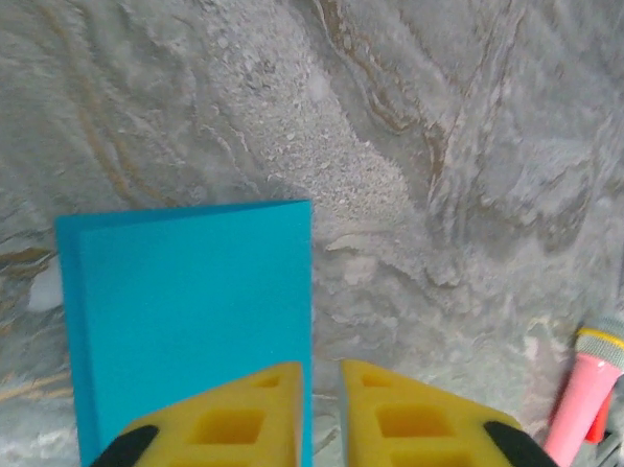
For the surface at (621, 65) versus the paper located at (192, 311), closer to the camera is the paper located at (192, 311).
The range from the camera to the pink stick located at (584, 395) is 39.0cm.
Of the surface at (580, 190) and the surface at (308, 377), the one sitting further away is the surface at (580, 190).
Looking through the camera, the surface at (218, 160) is about 15.9cm away.
Weighing the surface at (185, 140) against the surface at (575, 155) for camera distance, the nearer is the surface at (185, 140).
The surface at (269, 284) is at a depth of 16.1cm.
